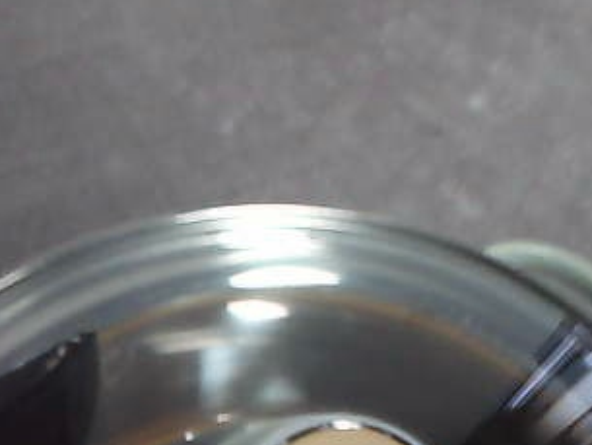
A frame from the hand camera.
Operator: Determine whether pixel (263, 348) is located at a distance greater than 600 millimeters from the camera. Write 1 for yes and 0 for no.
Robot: 0
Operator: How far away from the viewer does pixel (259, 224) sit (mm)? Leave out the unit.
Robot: 276
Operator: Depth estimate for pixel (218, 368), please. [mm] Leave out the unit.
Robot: 276
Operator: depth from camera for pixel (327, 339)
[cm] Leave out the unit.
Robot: 27.8
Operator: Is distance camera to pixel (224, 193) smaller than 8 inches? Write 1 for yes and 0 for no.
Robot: 0
